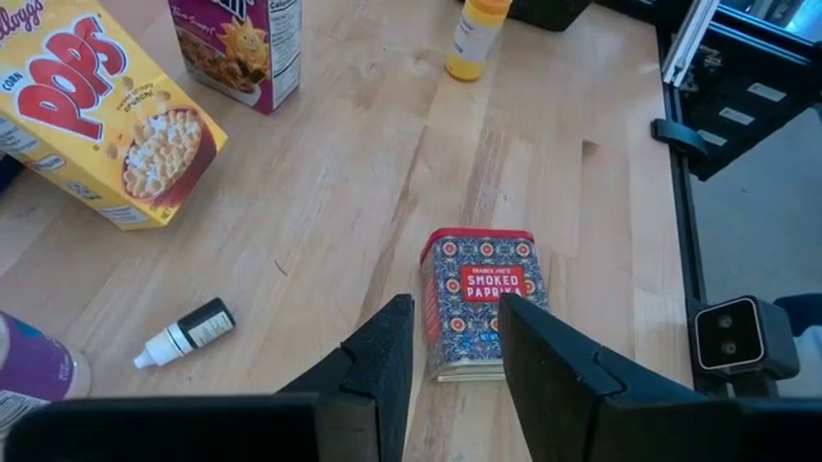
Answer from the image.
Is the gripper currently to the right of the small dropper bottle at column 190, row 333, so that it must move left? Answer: yes
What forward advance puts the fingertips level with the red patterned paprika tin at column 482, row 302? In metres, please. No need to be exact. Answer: 0.11 m
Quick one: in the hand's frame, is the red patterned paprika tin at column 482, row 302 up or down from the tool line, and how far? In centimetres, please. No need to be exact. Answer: down: 6 cm
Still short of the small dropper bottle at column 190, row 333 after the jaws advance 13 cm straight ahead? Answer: no
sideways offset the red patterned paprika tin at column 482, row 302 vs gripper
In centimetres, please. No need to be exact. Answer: right: 3 cm
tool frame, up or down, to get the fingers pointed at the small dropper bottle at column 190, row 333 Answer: down
